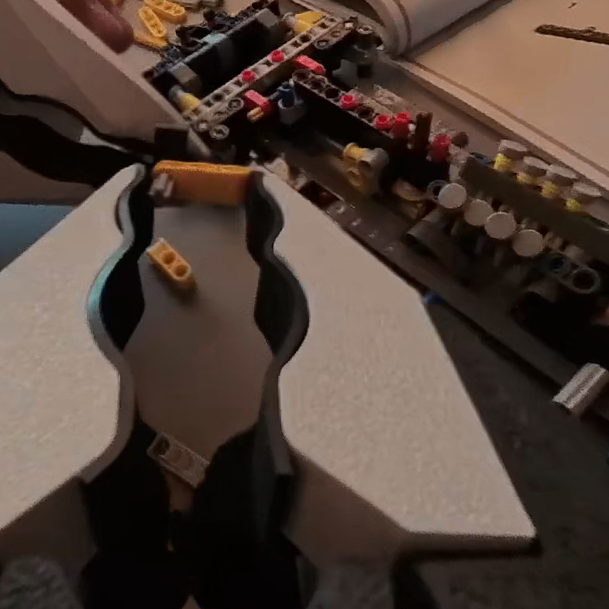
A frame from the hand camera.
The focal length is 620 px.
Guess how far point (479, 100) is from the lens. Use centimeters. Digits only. 26.4
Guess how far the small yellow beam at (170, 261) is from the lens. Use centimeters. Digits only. 22.9
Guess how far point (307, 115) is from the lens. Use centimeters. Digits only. 24.5
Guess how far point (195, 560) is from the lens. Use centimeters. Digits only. 17.7
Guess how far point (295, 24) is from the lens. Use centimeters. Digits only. 26.6
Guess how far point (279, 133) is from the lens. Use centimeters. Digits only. 25.1
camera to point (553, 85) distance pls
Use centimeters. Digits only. 26.5
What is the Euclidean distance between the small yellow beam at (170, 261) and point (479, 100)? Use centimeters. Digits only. 14.4
